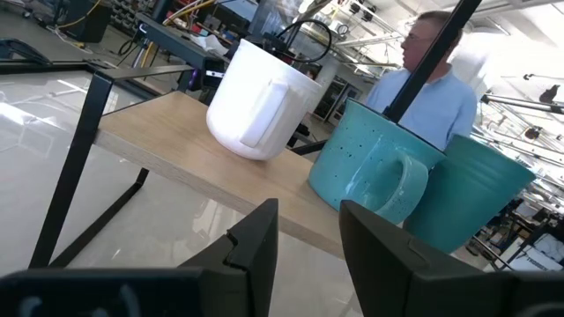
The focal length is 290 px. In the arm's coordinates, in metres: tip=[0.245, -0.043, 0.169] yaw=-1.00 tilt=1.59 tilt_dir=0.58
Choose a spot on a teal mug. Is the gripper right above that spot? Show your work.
Teal mug: pixel (379, 163)
Spot straight below the gripper: below the picture
Gap right in the picture ≈ 0.078 m
Gap up in the picture ≈ 0.138 m
Picture right, in the arm's axes = (cos(yaw), sin(yaw)) = (cos(-1.00), sin(-1.00)) = (0.540, -0.841)
Picture up, in the arm's axes = (-sin(yaw), cos(yaw)) = (0.841, 0.540)
Move = gap right * picture right + gap up * picture up = 0.078 * (0.540, -0.841) + 0.138 * (0.841, 0.540) = (0.158, 0.009) m
New position = tip + move = (0.245, -0.043) + (0.158, 0.009) = (0.403, -0.034) m
Length of the move = sqrt(0.158^2 + 0.009^2) = 0.158 m
Lined up (within 0.02 m)? 0.158 >= 0.02, so no
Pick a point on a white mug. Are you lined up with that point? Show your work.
White mug: pixel (260, 100)
Spot straight below the gripper: below the picture
Gap right in the picture ≈ -0.039 m
Gap up in the picture ≈ 0.138 m
Picture right, in the arm's axes = (cos(yaw), sin(yaw)) = (cos(-1.00), sin(-1.00)) = (0.540, -0.841)
Picture up, in the arm's axes = (-sin(yaw), cos(yaw)) = (0.841, 0.540)
Move = gap right * picture right + gap up * picture up = -0.039 * (0.540, -0.841) + 0.138 * (0.841, 0.540) = (0.095, 0.107) m
New position = tip + move = (0.245, -0.043) + (0.095, 0.107) = (0.340, 0.064) m
Length of the move = sqrt(0.095^2 + 0.107^2) = 0.143 m
Lined up (within 0.02 m)? 0.143 >= 0.02, so no
